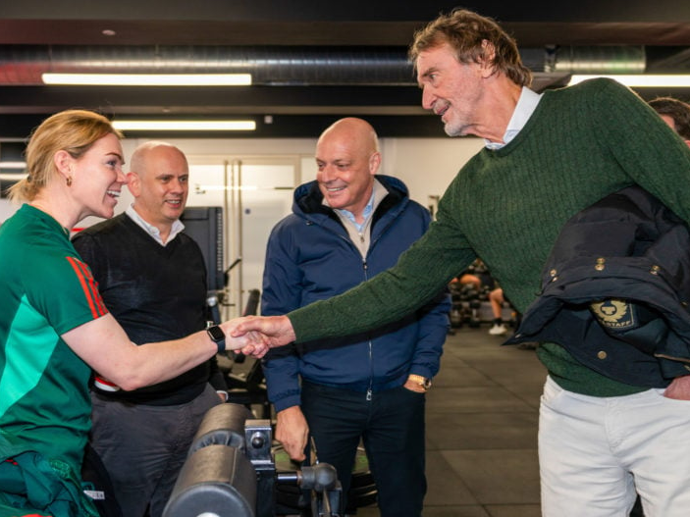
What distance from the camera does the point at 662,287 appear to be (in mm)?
1227

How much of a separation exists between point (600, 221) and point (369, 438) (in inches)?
52.1

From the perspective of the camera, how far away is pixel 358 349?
2339 mm

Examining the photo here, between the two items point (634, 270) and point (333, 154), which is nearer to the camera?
point (634, 270)

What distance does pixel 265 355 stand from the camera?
231 centimetres

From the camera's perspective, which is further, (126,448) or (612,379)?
(126,448)

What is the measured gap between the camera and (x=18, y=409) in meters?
1.29

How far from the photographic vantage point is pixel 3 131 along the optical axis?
9415 mm

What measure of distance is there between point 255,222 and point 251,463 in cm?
978

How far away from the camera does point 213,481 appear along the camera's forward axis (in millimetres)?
895

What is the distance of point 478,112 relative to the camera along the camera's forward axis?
165cm

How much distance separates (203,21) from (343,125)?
2710 millimetres

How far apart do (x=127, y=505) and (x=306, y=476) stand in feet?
4.80

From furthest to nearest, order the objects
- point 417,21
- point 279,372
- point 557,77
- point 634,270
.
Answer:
point 557,77 → point 417,21 → point 279,372 → point 634,270

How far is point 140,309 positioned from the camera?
246 cm

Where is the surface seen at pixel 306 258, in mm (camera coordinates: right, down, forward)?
(-139, 0, 2419)

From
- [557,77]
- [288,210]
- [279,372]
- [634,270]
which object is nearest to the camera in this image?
[634,270]

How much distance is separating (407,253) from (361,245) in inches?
18.2

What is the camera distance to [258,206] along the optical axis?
1079cm

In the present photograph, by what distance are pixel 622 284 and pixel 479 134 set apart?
61cm

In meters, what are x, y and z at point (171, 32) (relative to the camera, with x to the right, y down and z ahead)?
(-1.30, -1.69, 4.94)

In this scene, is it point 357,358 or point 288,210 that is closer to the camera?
point 357,358

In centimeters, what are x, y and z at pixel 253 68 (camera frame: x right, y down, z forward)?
(-87, -181, 634)
